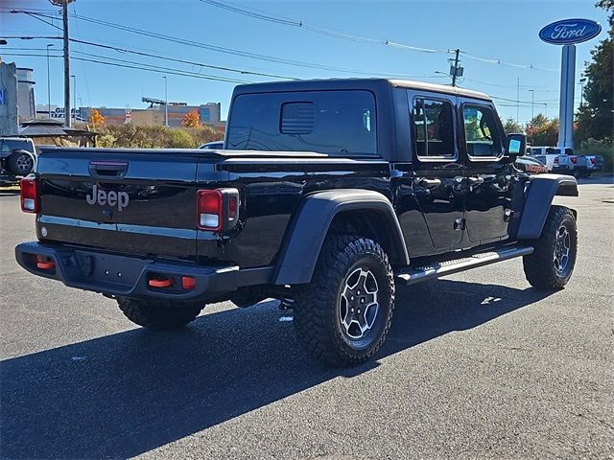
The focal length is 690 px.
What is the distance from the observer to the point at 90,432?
365 cm

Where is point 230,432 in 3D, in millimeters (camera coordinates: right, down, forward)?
(-408, 1085, 3674)

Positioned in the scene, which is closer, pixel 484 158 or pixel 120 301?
pixel 120 301

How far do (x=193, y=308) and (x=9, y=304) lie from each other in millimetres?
2149

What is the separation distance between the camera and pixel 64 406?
13.2 ft

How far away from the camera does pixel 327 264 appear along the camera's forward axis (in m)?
4.53

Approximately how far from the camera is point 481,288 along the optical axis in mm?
7496

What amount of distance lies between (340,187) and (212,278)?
4.16 feet

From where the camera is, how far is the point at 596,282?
25.6 feet

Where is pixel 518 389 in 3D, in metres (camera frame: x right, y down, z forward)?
(1.34, 1.01, 4.36)

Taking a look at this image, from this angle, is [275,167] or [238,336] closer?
[275,167]

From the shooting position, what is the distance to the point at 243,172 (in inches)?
156

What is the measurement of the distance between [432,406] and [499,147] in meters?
3.55

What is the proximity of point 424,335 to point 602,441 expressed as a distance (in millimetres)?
2066

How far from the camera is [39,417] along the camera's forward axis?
3873 mm

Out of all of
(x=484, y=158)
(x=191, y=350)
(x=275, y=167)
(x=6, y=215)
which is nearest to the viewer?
(x=275, y=167)

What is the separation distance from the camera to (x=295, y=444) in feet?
11.6

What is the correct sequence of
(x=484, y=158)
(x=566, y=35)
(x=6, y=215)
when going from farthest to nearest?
1. (x=566, y=35)
2. (x=6, y=215)
3. (x=484, y=158)

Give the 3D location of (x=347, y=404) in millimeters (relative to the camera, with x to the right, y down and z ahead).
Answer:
(241, 1035, 4062)

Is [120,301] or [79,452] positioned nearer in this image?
[79,452]

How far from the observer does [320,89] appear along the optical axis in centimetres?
573

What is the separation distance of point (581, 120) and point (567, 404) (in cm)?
5134

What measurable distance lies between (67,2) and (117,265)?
31.5m
